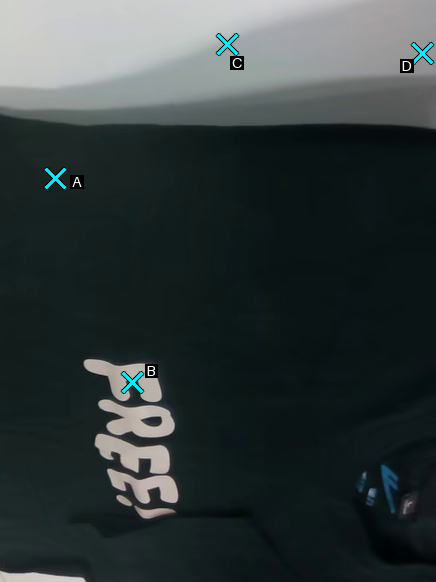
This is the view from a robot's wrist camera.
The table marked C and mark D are 2.9 inches apart.
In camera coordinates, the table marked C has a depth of 8.5 inches.
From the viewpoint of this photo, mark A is 10.3 inches away.
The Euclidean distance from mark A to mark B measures 5.4 inches.
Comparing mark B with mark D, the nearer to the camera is mark D.
